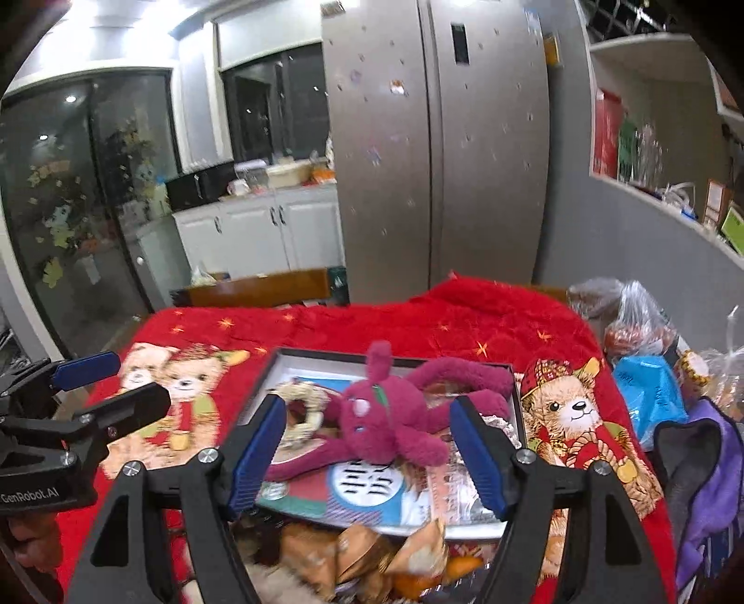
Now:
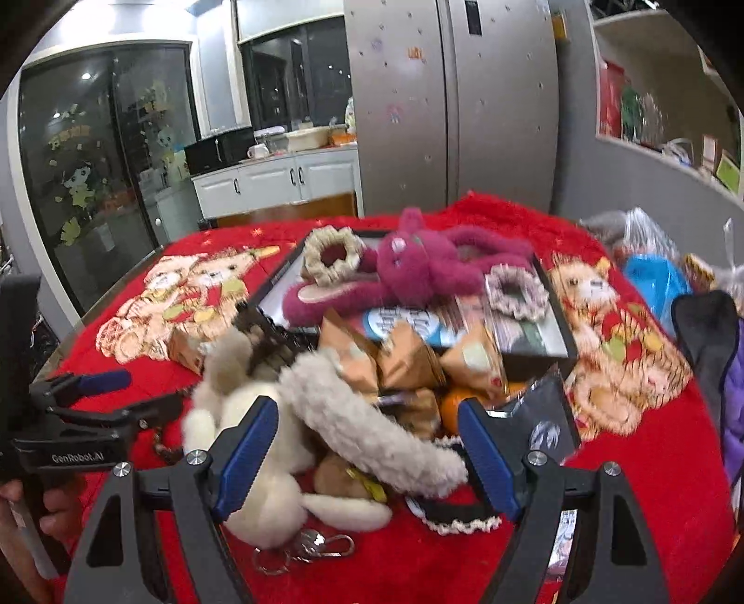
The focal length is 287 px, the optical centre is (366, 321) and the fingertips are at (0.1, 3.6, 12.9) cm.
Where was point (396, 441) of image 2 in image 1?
out of view
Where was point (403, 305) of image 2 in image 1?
[368, 460]
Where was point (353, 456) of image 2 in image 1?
out of view
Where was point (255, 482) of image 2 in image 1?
out of view
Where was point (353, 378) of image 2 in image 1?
[312, 580]
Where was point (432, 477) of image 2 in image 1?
out of view
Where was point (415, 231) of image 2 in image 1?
[381, 379]
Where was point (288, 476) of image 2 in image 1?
out of view
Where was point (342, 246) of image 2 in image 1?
[304, 403]
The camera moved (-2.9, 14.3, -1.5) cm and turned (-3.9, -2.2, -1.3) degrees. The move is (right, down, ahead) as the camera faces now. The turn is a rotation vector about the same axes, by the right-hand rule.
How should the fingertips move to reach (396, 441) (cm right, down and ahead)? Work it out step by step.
Match in image 1: out of view, so can't triangulate
Depth by eye: about 13.5 cm
Right of the camera: about 1.6 cm
Down from the camera: about 6.1 cm
From the fingertips = (right, down, depth) - fingertips = (1.6, 6.1, 13.5) - (0.1, 3.6, 12.9) = (1.5, 2.5, 0.6) cm
Between the fingers? no
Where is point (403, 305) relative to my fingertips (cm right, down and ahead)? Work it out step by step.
Match in image 1: (368, 460)
Lens distortion: too large to triangulate
Depth by eye: about 29.6 cm
Right of the camera = (x - centre x) * depth / focal length = (403 - 366) * 29.6 / 287 = 3.8 cm
Down from the camera = (y - centre y) * depth / focal length = (305 - 321) * 29.6 / 287 = -1.7 cm
From the fingertips = (right, down, depth) - fingertips = (3.8, -1.7, 29.6) - (0.1, 3.6, 12.9) = (3.7, -5.3, 16.7) cm
Between the fingers? no
